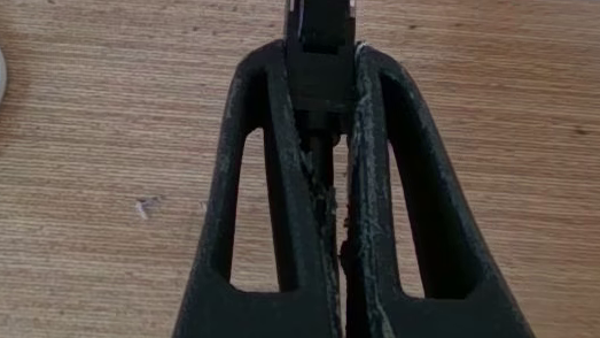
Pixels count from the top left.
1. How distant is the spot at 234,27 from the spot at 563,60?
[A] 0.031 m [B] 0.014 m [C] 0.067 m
[C]
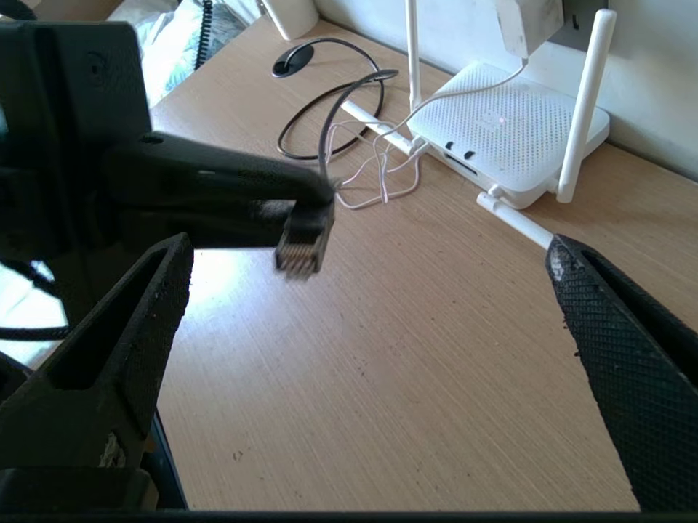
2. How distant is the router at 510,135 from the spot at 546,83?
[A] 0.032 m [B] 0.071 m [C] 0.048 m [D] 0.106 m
[B]
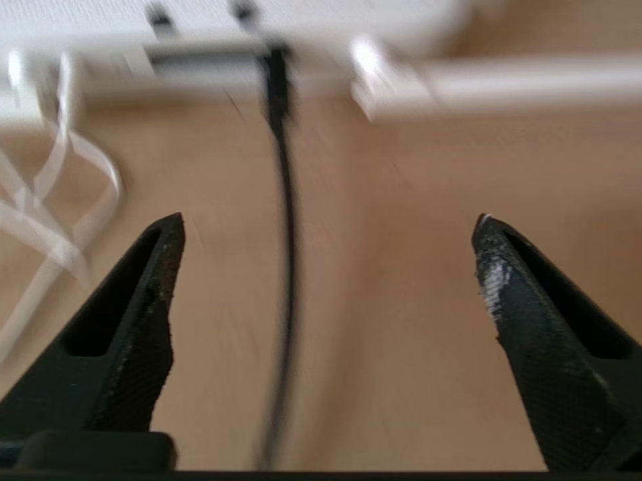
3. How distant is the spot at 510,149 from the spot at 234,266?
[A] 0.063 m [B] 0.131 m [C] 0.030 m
[B]
